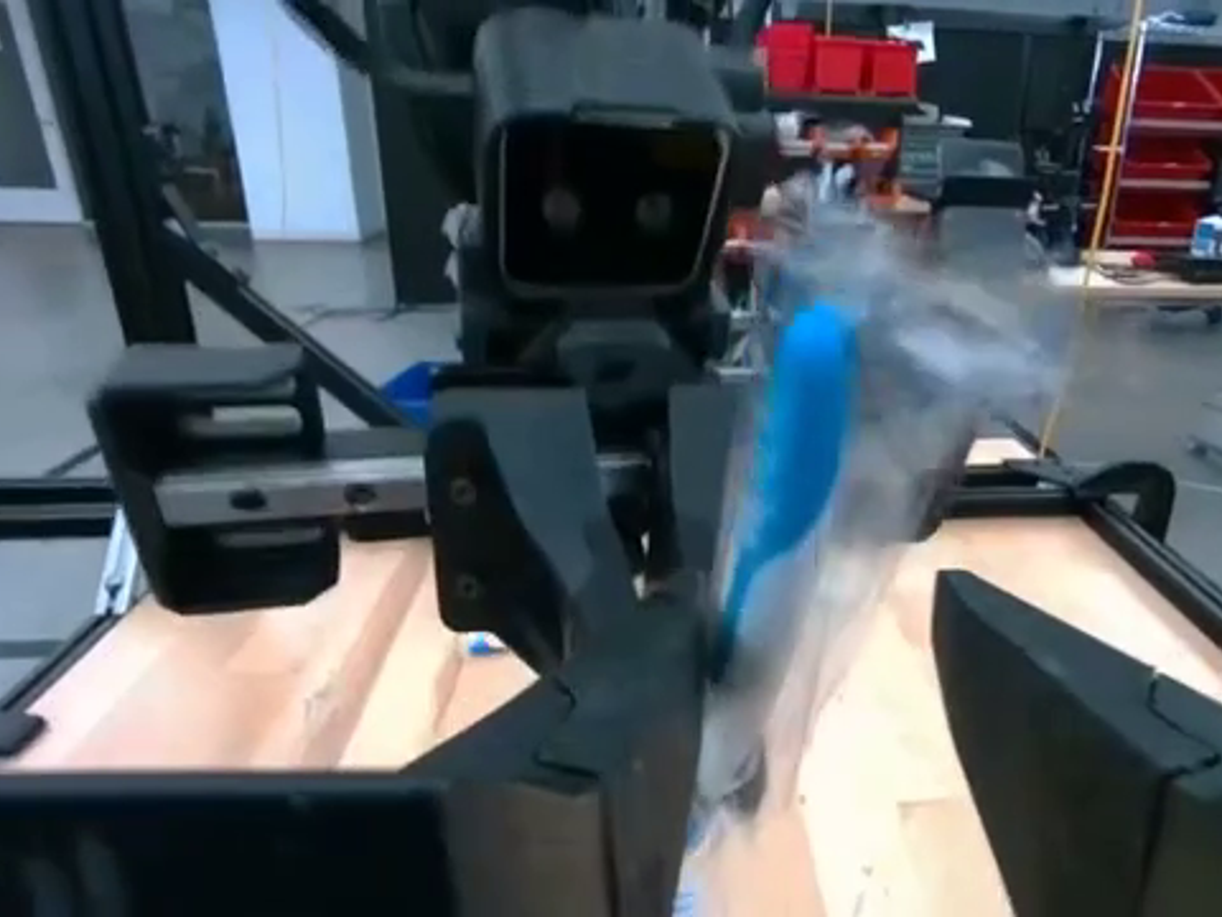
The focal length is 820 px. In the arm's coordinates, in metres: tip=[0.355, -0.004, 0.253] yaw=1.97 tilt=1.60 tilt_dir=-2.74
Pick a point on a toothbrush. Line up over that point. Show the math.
Toothbrush: at (780, 497)
Where the gripper would land: below the image
Error right in the image ≈ -0.006 m
Error up in the image ≈ -0.021 m (measured in the arm's xy plane; from this camera angle, the point appears above the landing spot)
Image right, in the arm's axes = (cos(yaw), sin(yaw)) = (cos(1.97), sin(1.97)) = (-0.389, 0.921)
Image up, in the arm's axes = (-sin(yaw), cos(yaw)) = (-0.921, -0.389)
Move = error right × image right + error up × image up = -0.006 × (-0.389, 0.921) + (-0.021) × (-0.921, -0.389) = (0.022, 0.003) m
Goal = tip + move = (0.355, -0.004) + (0.022, 0.003) = (0.377, -0.001) m
Distance to move = √(0.022² + 0.003²) = 0.022 m
Lined up already (within 0.02 m)? 0.022 ≥ 0.02, so no
